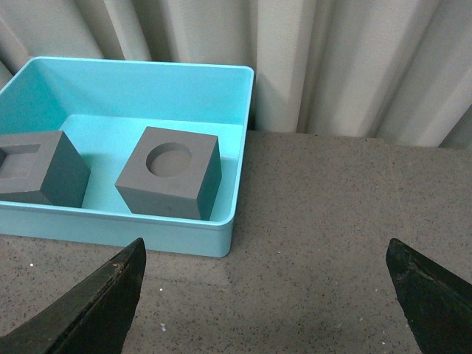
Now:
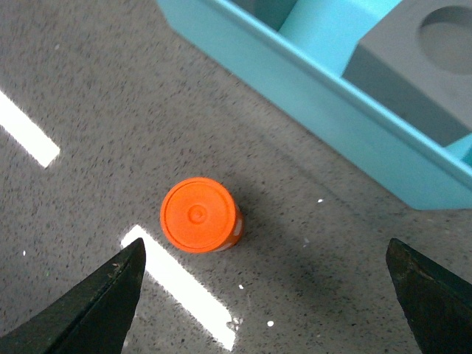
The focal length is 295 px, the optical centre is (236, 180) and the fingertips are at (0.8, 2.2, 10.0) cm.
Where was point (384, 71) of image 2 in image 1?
[139, 193]
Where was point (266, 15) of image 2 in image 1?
[64, 202]
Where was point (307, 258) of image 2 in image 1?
[168, 338]
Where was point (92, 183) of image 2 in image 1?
out of view
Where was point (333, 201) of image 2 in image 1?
[169, 284]
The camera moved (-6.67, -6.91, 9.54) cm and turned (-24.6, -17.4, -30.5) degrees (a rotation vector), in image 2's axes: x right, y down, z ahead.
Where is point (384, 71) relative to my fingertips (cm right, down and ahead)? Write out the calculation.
Same point in image 1: (139, 193)
Lens distortion: small
With the camera's turn undone = (139, 193) rotated by (24.6, 17.4, 30.5) degrees = (266, 37)
Parallax in x = 266 − 384 = -118 px
Pixels from centre = 266 − 236 = 30 px
Depth = (focal length × move right − pixels from centre × move ahead) / parallax = (295 × (-6.67) − 30 × 9.54) / (-118) = (-1967.65 − 286.2) / (-118) = -2253.85 / (-118) = 19.1 cm
Right of the camera ≈ 9.7 cm
Down from the camera ≈ -7.2 cm
Offset = (right, down, depth) − fingertips = (9.7, -7.2, 19.1) − (0.8, 2.2, 10.0) = (8.9, -9.4, 9.1) cm
Between the fingers? no
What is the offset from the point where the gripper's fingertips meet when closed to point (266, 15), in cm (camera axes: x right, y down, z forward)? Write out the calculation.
Same point in image 1: (64, 202)
Lens distortion: small
With the camera's turn undone = (64, 202) rotated by (24.6, 17.4, 30.5) degrees = (199, 11)
Parallax in x = 199 − 266 = -67 px
Pixels from centre = 199 − 236 = -37 px
Depth = (focal length × move right − pixels from centre × move ahead) / parallax = (295 × (-6.67) − (-37) × 9.54) / (-67) = (-1967.65 − (-352.98)) / (-67) = -1614.67 / (-67) = 24.1 cm
Right of the camera ≈ 2.5 cm
Down from the camera ≈ -13.6 cm
Offset = (right, down, depth) − fingertips = (2.5, -13.6, 24.1) − (0.8, 2.2, 10.0) = (1.7, -15.8, 14.1) cm
Between the fingers? no
